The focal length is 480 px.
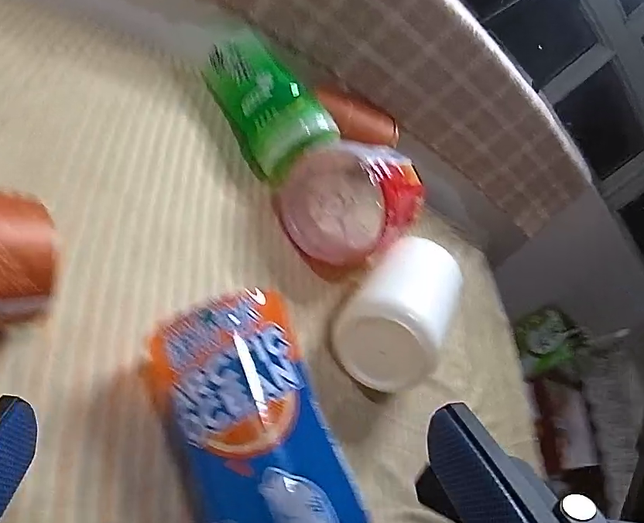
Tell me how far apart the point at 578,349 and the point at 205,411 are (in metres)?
1.053

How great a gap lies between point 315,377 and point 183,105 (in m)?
0.224

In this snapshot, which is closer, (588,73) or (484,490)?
(484,490)

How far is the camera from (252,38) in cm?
35.7

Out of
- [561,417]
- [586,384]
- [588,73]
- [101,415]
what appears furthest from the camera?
[588,73]

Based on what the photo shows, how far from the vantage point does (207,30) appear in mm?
357

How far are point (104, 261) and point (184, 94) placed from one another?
0.186 meters

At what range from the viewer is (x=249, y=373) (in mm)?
178

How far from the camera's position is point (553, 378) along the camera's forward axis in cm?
91.1

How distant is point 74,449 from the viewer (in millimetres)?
168

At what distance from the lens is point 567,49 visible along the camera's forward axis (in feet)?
4.111

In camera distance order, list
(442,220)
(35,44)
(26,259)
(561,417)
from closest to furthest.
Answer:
(26,259)
(35,44)
(442,220)
(561,417)

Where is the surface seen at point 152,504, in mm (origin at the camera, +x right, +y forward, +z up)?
(-71, 180, -107)

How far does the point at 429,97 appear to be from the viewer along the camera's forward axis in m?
0.452

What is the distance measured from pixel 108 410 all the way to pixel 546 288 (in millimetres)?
820

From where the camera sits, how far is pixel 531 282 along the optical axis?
2.621 feet

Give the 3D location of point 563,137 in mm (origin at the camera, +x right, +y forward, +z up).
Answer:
(306, 526, 151)

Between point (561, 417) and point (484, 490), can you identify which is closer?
point (484, 490)

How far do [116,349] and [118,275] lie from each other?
0.136ft

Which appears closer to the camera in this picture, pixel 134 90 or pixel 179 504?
pixel 179 504

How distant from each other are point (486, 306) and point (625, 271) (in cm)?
48.7

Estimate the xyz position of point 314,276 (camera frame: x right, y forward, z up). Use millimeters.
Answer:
(-5, 348, -11)

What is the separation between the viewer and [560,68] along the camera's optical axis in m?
1.310
